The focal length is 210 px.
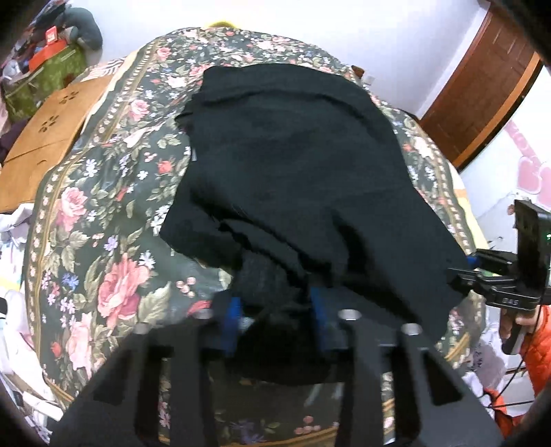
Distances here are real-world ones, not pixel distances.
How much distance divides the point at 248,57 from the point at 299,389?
2.315ft

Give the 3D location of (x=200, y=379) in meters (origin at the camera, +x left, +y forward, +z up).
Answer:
(0.022, 0.046, -0.045)

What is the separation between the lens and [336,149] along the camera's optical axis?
7.65 inches

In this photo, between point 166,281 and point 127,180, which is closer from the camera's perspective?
point 166,281

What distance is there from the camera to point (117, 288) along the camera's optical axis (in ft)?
0.393

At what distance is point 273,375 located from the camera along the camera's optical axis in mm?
86

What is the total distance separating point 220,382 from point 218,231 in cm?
9.4

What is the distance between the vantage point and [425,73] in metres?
1.308

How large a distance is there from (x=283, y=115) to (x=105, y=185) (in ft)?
0.754

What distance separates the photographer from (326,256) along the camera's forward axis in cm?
12.9

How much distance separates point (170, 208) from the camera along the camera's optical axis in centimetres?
15.2

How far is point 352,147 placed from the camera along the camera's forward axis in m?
0.203

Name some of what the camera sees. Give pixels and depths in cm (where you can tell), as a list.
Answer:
- cardboard box (51,138)
- black garment (292,165): 17.2 cm
- brown door (482,96)
- green bag (44,79)
- floral bedspread (103,220): 17.7 cm

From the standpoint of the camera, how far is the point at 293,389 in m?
0.092

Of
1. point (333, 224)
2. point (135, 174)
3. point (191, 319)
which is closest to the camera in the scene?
point (191, 319)

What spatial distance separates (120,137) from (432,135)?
252.9 cm

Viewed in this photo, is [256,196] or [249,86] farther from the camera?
[249,86]

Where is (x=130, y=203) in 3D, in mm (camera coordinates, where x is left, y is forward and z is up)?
(137, 163, 17)
